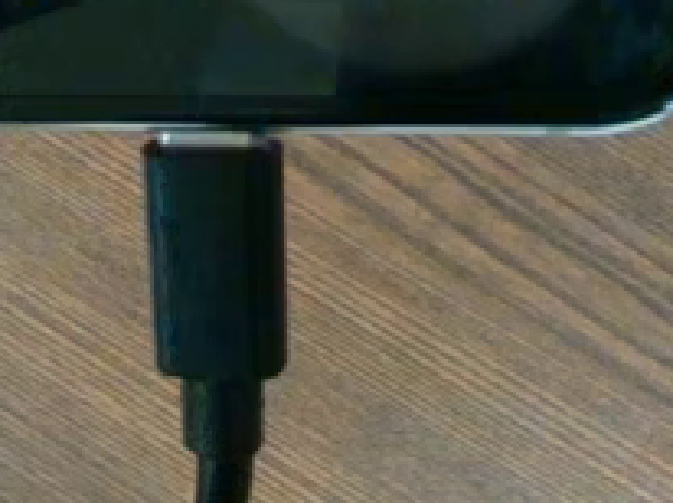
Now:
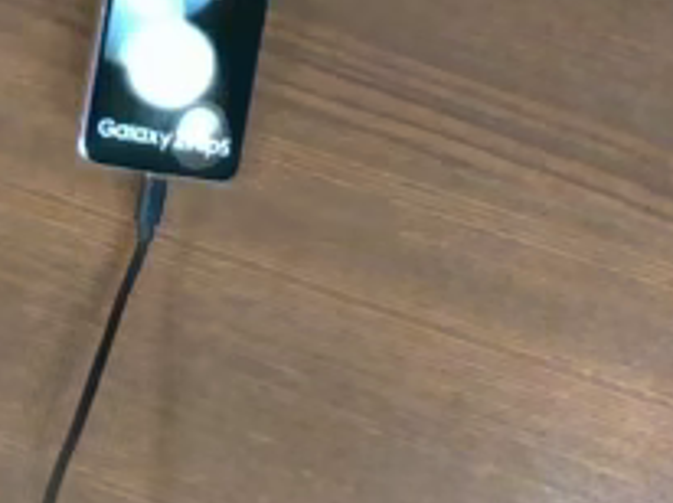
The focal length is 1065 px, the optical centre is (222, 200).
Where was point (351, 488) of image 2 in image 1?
out of view
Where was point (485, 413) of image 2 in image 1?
out of view
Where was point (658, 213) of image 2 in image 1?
out of view
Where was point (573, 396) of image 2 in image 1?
out of view
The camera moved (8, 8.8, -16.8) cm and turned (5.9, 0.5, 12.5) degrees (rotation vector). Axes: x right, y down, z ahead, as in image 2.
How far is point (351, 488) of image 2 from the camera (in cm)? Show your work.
Same point in image 1: out of view, so can't triangulate
Depth ≈ 42.0 cm
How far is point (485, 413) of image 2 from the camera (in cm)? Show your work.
Same point in image 1: out of view, so can't triangulate
Depth ≈ 42.2 cm
